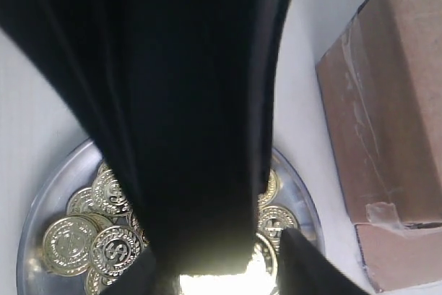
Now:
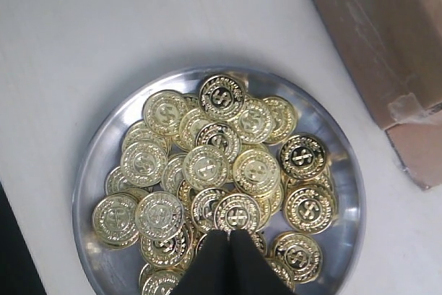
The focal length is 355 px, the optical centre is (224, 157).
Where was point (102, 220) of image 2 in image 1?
[54, 240]
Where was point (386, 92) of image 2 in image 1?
[368, 193]
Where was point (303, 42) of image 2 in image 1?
[302, 120]
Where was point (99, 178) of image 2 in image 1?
[65, 193]
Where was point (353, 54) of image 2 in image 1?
[345, 147]
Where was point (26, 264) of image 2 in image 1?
out of view
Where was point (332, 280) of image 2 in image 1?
out of view
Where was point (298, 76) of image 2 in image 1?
[289, 150]
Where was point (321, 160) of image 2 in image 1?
hidden
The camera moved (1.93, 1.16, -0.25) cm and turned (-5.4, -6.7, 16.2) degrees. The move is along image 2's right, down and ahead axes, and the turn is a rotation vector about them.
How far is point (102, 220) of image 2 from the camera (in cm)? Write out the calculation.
Match in image 1: (54, 240)
Lens distortion: small
Without the rotation = (54, 240) rotated by (5.4, 6.7, -16.2) degrees = (128, 238)
Disparity in x = 128 − 102 = 26 px
Pixels from centre = 128 − 224 = -96 px
Depth = (focal length × move right − pixels from centre × move ahead) / disparity = (355 × 1.93 − (-96) × (-0.25)) / 26 = (685.15 − 24) / 26 = 661.15 / 26 = 25.4 cm
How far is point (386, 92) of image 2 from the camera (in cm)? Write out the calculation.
Match in image 1: (368, 193)
Lens distortion: small
Without the rotation = (368, 193) rotated by (5.4, 6.7, -16.2) degrees = (418, 111)
Disparity in x = 418 − 386 = 32 px
Pixels from centre = 418 − 224 = 194 px
Depth = (focal length × move right − pixels from centre × move ahead) / disparity = (355 × 1.93 − 194 × (-0.25)) / 32 = (685.15 − (-48.5)) / 32 = 733.65 / 32 = 22.9 cm
